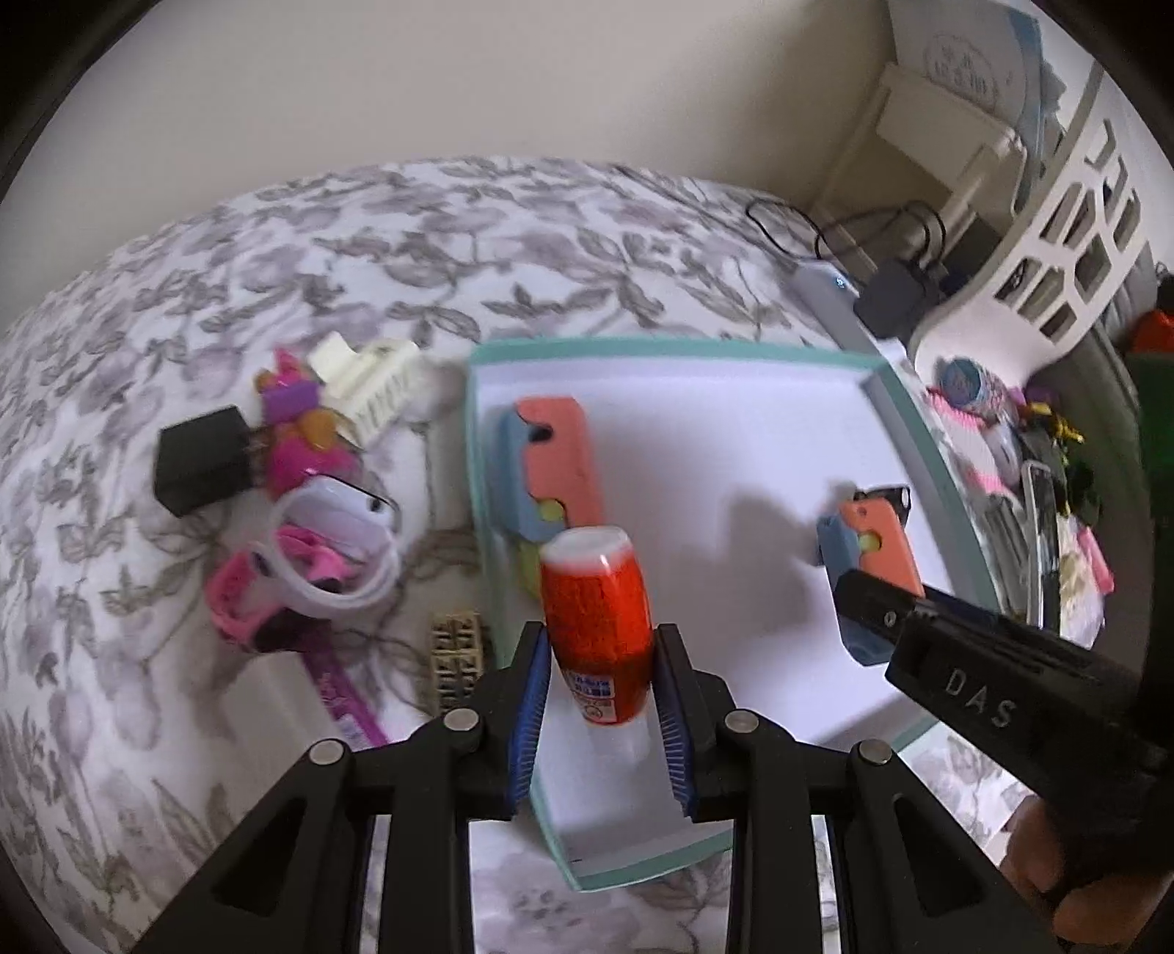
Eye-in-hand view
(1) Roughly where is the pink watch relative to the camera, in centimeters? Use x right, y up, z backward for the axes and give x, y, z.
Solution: (-10.7, -2.4, -12.5)
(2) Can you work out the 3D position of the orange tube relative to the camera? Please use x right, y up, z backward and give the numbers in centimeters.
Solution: (0.1, -2.3, -10.6)
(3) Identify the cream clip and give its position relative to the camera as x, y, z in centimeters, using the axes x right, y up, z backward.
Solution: (-10.3, 6.2, -18.0)
